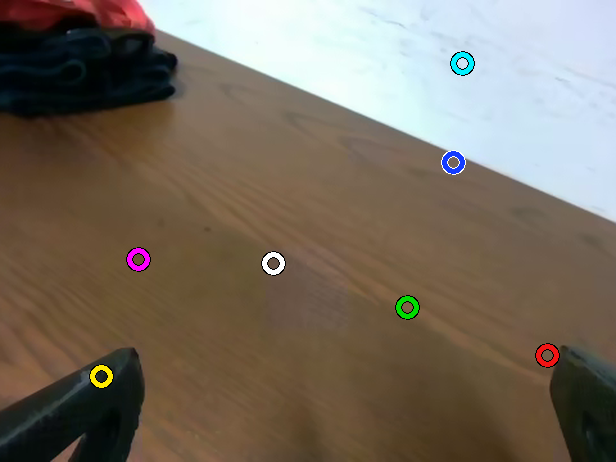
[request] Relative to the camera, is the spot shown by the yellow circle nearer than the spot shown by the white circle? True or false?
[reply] true
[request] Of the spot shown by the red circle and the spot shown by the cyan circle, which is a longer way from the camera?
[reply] It would be the spot shown by the cyan circle.
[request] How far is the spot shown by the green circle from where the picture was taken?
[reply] About 33.9cm from the camera.
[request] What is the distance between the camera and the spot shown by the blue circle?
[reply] Somewhere near 56.8cm.
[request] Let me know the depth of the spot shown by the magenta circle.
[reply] The camera is 33.0cm from the spot shown by the magenta circle.
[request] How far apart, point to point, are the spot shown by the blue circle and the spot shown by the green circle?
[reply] I'd say 30.5cm.
